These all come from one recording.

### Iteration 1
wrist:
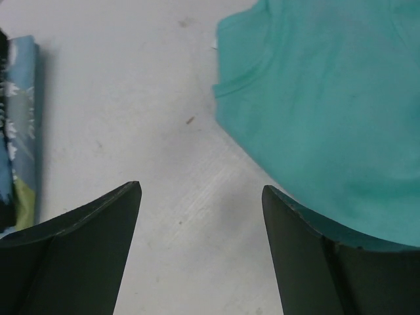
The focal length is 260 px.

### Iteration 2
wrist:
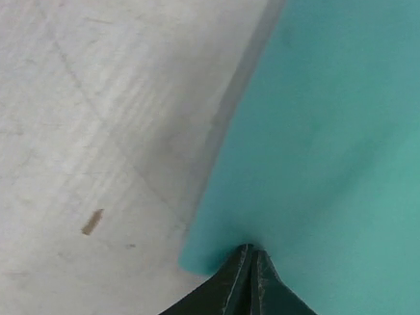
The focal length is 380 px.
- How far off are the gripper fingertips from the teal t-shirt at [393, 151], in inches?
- 2.8 in
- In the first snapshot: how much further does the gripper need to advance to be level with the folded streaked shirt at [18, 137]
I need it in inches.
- 5.3 in
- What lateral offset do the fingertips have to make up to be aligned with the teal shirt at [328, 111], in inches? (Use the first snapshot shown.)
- 5.4 in to the right
